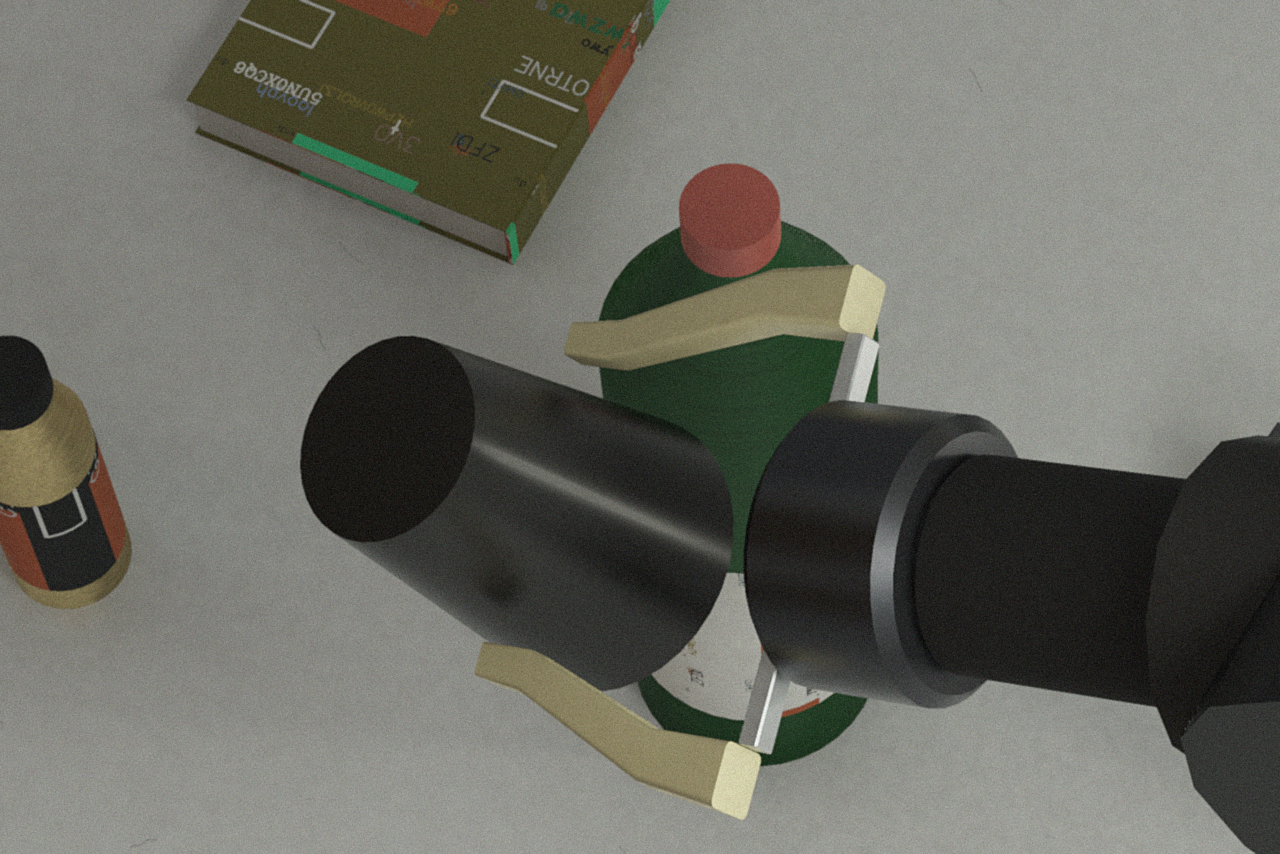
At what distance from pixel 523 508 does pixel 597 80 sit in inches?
20.34

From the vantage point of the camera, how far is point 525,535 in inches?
44.01

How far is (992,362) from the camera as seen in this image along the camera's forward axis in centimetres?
156.6

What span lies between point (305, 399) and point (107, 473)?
4.02 inches

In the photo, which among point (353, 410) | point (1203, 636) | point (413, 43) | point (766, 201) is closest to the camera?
point (1203, 636)

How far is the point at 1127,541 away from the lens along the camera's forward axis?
3.308 feet

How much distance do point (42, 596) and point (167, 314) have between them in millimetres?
128

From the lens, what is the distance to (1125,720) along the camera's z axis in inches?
58.86

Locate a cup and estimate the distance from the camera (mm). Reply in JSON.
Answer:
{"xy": [522, 505], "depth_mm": 1113}

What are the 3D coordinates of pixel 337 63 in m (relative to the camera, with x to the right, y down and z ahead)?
(-0.116, -0.140, 1.615)

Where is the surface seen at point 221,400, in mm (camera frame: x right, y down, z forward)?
(-157, -10, 1575)

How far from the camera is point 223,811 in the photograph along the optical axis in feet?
4.91

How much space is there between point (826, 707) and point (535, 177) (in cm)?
24.9

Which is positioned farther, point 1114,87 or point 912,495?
point 1114,87

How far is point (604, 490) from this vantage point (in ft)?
3.72

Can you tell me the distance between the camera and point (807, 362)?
4.192ft

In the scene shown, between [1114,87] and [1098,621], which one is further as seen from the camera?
[1114,87]

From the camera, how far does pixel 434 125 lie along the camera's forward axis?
1.60 meters
